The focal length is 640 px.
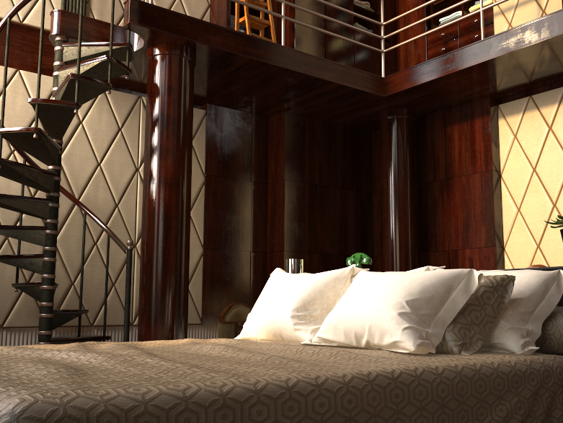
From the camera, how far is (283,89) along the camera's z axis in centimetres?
504

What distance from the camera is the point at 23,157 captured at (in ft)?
14.1

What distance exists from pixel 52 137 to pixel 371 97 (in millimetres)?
2512

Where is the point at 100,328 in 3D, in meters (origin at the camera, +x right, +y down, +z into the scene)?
(-1.30, 0.84, 4.64)

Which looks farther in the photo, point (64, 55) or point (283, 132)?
point (283, 132)

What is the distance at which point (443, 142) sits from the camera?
546cm

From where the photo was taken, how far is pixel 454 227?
5.28 metres

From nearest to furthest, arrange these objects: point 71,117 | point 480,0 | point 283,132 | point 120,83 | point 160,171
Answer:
point 71,117 → point 160,171 → point 480,0 → point 120,83 → point 283,132

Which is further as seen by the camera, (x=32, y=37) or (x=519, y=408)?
(x=32, y=37)

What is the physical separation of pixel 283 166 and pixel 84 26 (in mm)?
2029

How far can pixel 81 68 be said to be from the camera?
13.0ft

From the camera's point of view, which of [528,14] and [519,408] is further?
[528,14]

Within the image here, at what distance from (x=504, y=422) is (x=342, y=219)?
14.0 feet

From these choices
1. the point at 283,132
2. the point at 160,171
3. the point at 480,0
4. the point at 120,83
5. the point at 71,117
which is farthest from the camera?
the point at 283,132

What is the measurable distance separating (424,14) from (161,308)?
380cm

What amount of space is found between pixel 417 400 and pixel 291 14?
464 cm

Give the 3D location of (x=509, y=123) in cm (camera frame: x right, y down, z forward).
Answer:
(182, -71, 506)

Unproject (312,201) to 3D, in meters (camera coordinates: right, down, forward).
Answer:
(0.27, -0.09, 5.64)

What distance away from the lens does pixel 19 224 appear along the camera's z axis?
14.0 feet

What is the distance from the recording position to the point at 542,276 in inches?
81.3

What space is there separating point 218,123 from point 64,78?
63.7 inches

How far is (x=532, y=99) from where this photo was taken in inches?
194

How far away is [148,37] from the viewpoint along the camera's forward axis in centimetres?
408
